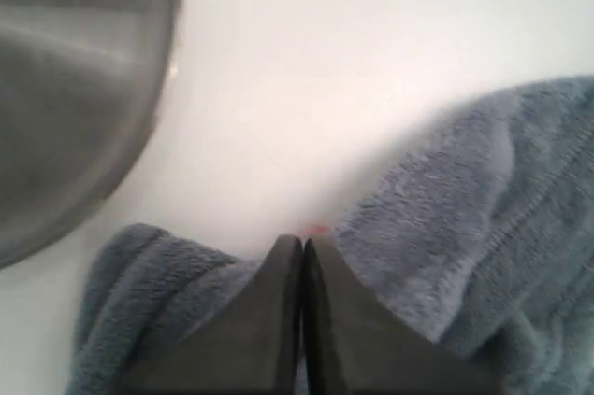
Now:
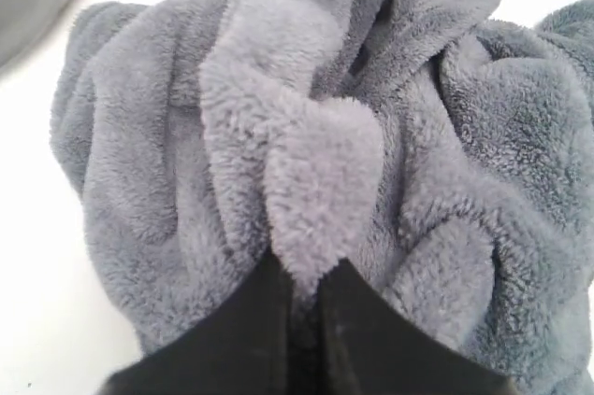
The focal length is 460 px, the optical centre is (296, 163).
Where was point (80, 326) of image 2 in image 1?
out of view
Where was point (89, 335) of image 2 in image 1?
out of view
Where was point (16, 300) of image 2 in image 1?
out of view
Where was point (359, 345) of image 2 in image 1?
on the gripper
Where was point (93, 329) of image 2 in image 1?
out of view
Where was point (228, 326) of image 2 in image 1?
on the gripper
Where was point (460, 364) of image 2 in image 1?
on the gripper
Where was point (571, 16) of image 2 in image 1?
out of view
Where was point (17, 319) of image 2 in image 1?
out of view
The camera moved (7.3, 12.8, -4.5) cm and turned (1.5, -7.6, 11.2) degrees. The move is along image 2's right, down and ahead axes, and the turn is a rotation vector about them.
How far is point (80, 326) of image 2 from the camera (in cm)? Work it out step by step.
In image 1: out of view, so can't triangulate
Depth ≈ 26.7 cm
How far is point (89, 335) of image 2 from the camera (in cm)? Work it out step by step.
In image 1: out of view, so can't triangulate
Depth ≈ 26.6 cm
